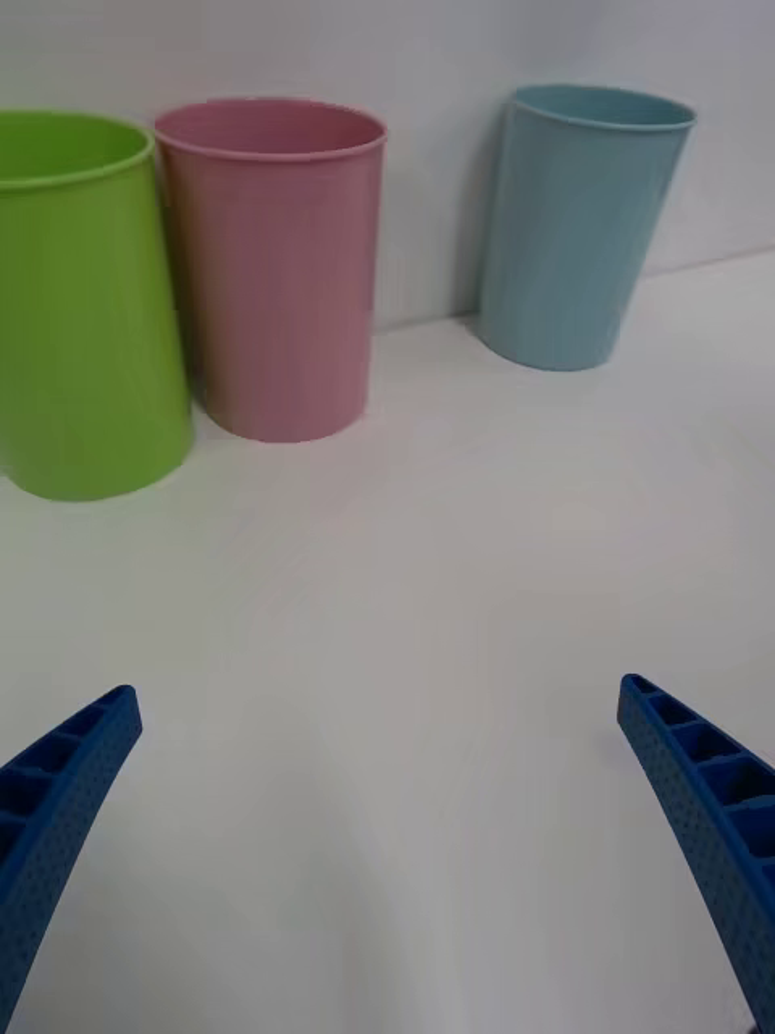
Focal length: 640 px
true distance the pink bin at x=273, y=269 to the light blue bin at x=583, y=226 (centimeters): 28.8
the light blue bin at x=583, y=226 length (centimeters): 27.1
the light blue bin at x=583, y=226 breadth (centimeters): 15.5
which farther the lime green bin at x=79, y=307 or the light blue bin at x=583, y=226: light blue bin
